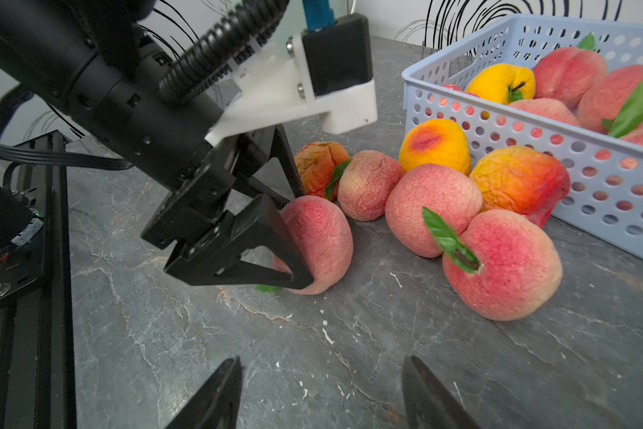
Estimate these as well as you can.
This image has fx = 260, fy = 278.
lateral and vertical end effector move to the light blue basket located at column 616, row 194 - Right: 8.8 inches, up: 0.8 inches.
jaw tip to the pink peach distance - 3.8 inches.
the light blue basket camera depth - 7.7 inches.
